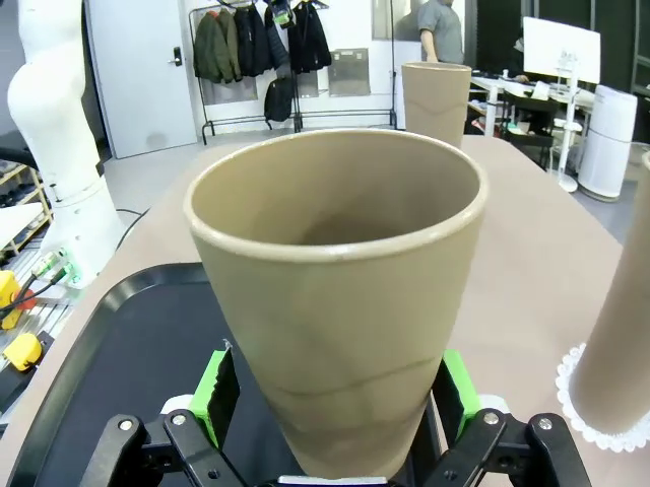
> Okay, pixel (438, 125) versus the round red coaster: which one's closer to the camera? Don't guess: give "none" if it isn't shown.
none
